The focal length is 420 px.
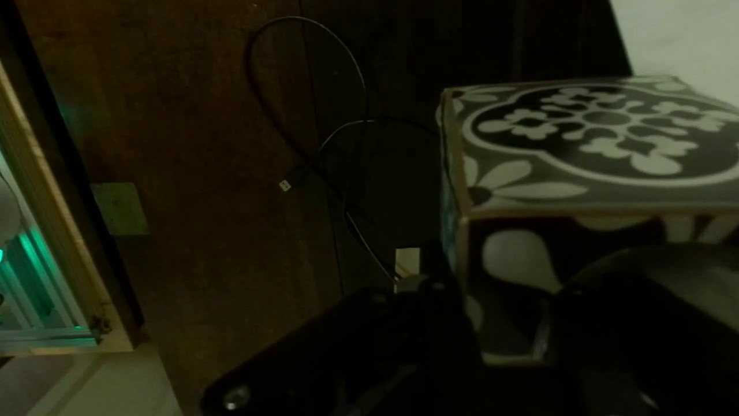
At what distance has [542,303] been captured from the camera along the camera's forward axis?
12.0 centimetres

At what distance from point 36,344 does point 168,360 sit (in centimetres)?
19.4

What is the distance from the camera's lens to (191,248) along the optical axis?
59.7cm

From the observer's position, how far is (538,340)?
9.3cm

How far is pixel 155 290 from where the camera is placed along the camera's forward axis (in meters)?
0.638

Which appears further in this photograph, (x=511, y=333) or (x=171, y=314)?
(x=171, y=314)

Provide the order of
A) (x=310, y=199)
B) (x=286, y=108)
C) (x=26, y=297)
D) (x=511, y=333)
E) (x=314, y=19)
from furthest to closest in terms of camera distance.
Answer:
1. (x=26, y=297)
2. (x=310, y=199)
3. (x=286, y=108)
4. (x=314, y=19)
5. (x=511, y=333)

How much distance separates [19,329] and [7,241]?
18.0 centimetres

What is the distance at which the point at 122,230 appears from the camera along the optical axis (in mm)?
593

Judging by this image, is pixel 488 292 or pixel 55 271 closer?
pixel 488 292

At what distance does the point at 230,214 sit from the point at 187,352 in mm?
282

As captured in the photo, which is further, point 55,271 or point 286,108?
point 55,271

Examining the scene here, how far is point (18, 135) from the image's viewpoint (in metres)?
0.519

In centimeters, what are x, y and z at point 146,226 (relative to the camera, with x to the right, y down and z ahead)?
(-31.3, 2.2, 58.8)

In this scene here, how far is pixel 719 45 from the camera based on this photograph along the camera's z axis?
0.187m

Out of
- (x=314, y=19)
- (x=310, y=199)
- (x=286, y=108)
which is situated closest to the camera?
(x=314, y=19)

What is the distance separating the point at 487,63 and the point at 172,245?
47.8cm

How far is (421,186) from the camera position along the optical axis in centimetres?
52.7

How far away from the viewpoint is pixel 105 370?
81.4cm

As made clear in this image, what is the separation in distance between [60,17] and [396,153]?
403mm

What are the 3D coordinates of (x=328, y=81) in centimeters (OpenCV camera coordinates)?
(-5.0, -14.6, 47.8)

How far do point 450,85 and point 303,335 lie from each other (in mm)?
418

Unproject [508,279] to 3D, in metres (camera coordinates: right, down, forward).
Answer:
(0.037, 0.019, 0.115)
